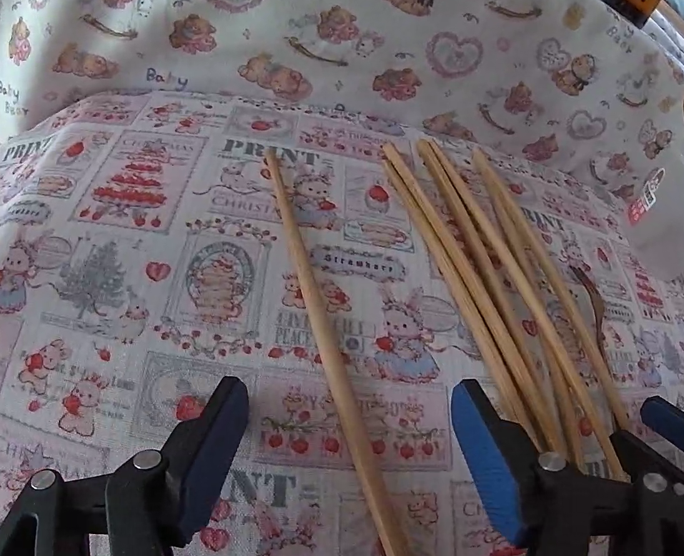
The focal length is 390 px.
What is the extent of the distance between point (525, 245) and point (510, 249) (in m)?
0.015

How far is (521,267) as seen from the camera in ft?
0.636

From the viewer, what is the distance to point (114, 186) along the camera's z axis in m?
0.164

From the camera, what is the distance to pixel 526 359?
157 mm

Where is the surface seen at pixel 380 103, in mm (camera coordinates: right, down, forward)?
(25, -117, 237)

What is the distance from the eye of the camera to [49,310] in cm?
12.2

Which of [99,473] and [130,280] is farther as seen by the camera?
[130,280]

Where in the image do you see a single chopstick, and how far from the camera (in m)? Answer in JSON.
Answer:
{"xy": [343, 385], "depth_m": 0.135}

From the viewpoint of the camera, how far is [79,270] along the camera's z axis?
135 mm

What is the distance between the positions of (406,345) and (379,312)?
1.8 centimetres

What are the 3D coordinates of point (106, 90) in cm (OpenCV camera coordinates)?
(-16.2, -12.9, 20.5)

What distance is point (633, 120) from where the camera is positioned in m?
0.230

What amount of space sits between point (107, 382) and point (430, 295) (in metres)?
0.140

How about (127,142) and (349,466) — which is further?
(127,142)

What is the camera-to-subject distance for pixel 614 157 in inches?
10.37

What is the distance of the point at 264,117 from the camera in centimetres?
22.1

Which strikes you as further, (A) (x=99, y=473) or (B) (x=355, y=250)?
(B) (x=355, y=250)

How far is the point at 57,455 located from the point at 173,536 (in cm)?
7.4
